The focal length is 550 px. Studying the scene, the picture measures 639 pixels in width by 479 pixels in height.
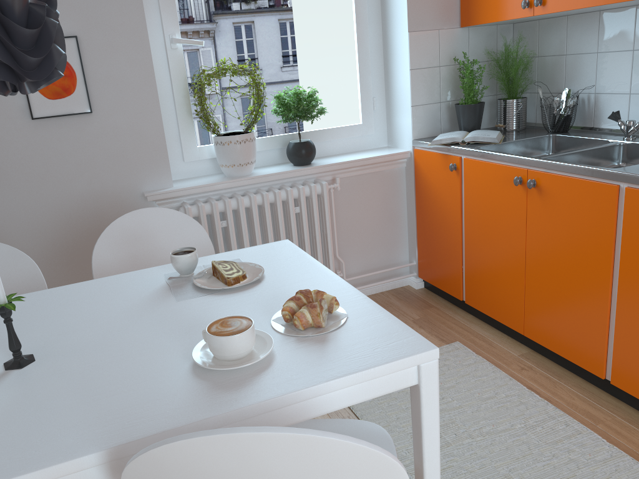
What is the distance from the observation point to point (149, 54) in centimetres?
248

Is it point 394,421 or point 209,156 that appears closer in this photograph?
point 394,421

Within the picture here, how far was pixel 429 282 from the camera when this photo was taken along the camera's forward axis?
3103 millimetres

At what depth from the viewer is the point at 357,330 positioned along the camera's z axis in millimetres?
1135

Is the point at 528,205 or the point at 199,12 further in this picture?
the point at 199,12

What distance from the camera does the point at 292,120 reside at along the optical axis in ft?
9.15

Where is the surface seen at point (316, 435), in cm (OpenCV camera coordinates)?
(2, 26, 70)

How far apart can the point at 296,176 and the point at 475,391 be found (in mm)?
1322

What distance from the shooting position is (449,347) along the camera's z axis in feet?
8.30

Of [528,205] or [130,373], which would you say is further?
[528,205]

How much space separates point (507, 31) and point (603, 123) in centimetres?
77

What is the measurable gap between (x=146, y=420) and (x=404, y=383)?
47cm

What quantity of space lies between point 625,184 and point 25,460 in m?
1.87

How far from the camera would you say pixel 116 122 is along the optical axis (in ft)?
8.18

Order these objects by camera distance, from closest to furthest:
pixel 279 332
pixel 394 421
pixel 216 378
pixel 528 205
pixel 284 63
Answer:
pixel 216 378, pixel 279 332, pixel 394 421, pixel 528 205, pixel 284 63

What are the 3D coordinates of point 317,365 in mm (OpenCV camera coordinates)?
(27, 244, 1021)

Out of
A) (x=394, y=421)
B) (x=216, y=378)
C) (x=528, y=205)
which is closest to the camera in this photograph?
(x=216, y=378)

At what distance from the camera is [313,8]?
287 cm

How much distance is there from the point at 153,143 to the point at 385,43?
1.39 metres

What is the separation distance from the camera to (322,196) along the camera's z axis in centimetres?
285

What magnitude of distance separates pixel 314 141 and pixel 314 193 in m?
0.40

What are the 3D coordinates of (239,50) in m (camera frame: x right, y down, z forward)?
(-0.32, -0.92, 2.78)

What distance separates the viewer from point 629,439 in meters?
1.86
